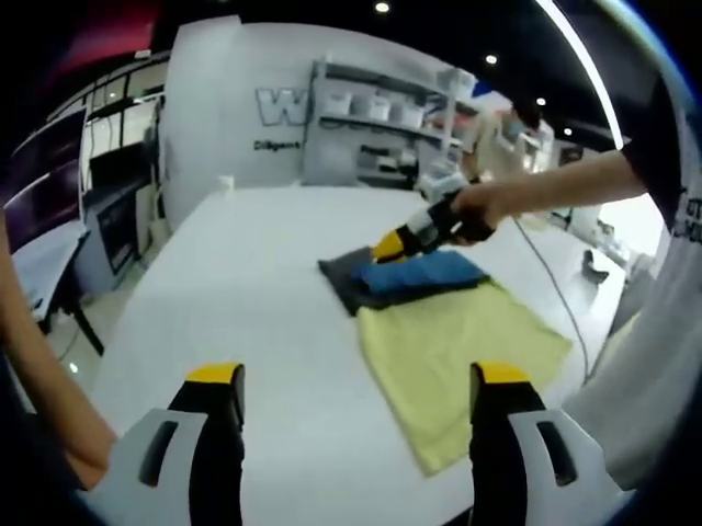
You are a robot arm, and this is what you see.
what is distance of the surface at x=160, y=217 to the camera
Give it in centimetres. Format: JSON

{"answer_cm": 189.6}

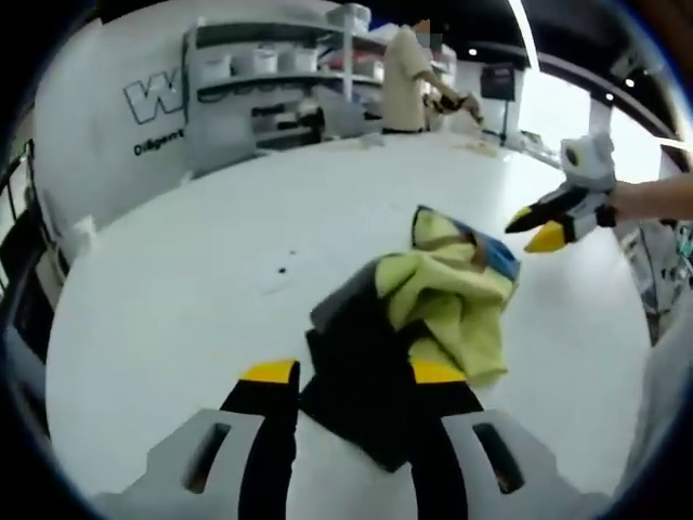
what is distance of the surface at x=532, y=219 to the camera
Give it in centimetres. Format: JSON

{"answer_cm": 23.6}

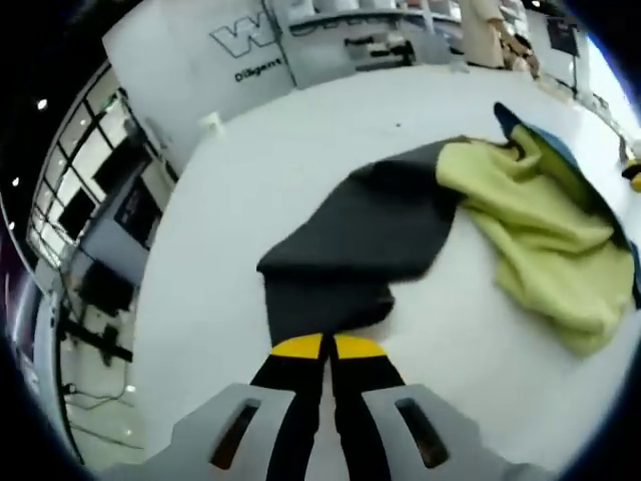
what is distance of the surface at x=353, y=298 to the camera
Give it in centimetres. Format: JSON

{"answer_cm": 14.4}

